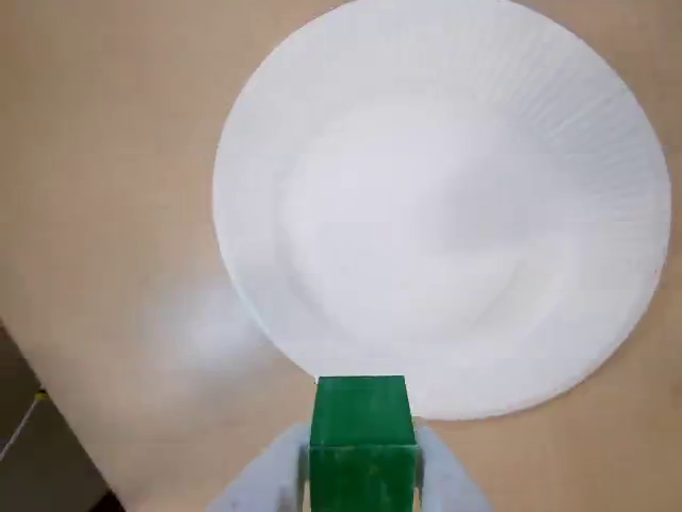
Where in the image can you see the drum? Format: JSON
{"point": null}
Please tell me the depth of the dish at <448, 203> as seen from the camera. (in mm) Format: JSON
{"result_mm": 153}
